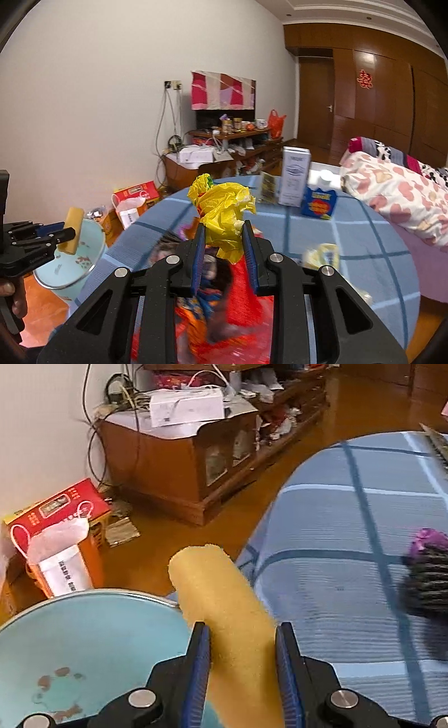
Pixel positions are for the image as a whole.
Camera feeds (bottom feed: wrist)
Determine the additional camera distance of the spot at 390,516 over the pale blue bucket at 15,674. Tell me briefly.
About 6.2 cm further away.
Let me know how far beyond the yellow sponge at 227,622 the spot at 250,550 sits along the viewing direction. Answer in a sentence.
I'd say 38.8 cm.
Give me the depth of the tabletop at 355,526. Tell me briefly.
Roughly 29.0 cm from the viewpoint.
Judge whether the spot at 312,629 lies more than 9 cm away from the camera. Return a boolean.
true
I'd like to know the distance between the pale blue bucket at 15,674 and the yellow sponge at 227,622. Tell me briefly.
Around 23.1 cm.
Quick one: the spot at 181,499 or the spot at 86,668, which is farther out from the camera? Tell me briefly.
The spot at 181,499, I'd say.
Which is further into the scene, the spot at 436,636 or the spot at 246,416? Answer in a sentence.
The spot at 246,416 is farther.
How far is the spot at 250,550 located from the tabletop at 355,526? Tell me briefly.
Estimated: 23.0 cm.
